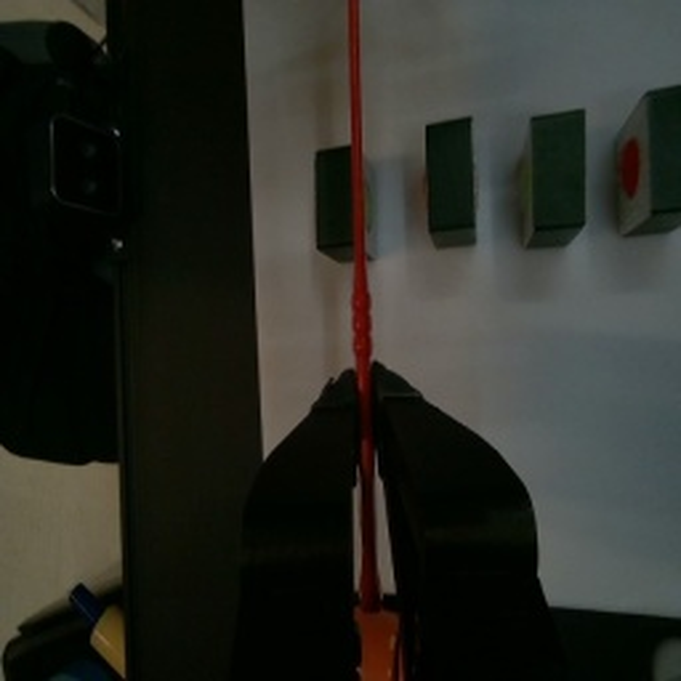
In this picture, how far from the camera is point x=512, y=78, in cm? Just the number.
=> 22.8
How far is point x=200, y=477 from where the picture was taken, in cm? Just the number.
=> 28.5
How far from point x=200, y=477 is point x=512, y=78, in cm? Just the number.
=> 26.8
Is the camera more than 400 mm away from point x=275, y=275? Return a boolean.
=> False
